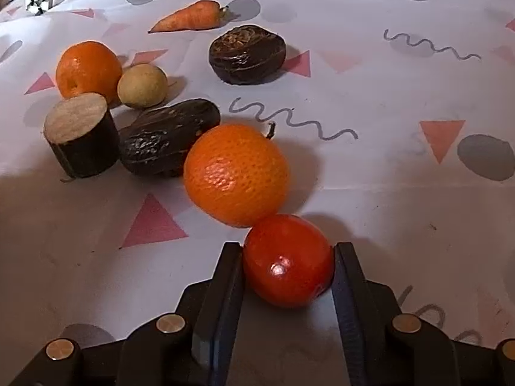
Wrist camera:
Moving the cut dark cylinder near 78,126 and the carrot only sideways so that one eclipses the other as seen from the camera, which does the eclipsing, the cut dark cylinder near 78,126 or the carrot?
the cut dark cylinder
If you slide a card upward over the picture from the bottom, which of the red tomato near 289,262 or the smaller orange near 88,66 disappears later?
the smaller orange
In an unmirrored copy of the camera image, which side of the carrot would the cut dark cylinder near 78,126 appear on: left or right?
left
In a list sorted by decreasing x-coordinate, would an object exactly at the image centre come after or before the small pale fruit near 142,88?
before
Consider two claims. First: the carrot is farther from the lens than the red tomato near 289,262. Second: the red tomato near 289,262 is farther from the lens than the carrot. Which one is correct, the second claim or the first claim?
the first claim
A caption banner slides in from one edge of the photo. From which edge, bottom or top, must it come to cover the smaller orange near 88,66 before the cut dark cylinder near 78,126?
top
